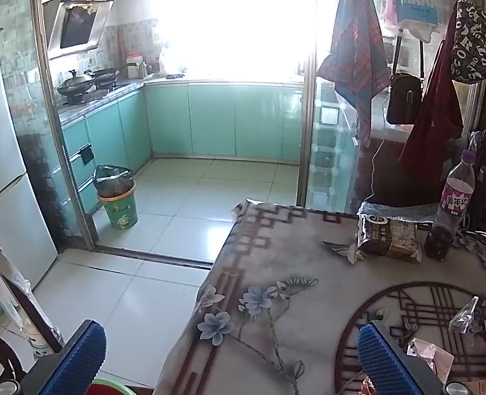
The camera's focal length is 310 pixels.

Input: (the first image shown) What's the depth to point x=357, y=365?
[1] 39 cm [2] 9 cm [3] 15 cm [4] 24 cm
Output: [1]
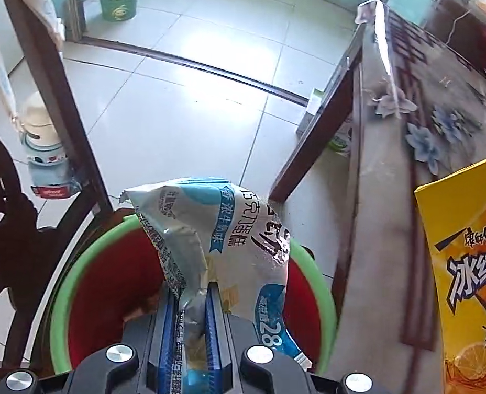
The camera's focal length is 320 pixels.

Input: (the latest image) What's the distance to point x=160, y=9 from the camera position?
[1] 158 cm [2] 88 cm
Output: [1]
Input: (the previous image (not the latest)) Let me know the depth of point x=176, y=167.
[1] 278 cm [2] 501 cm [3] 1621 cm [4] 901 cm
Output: [1]
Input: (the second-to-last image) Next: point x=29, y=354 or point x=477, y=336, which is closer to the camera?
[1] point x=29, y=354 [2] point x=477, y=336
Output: [2]
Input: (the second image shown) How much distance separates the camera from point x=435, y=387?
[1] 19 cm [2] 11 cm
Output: [1]
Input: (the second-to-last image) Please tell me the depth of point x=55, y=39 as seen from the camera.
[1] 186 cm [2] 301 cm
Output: [1]
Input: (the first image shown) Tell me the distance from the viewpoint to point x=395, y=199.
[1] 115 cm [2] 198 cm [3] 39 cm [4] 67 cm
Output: [1]
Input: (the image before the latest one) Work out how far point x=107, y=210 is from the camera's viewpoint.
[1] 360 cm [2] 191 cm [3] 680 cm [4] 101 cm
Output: [2]
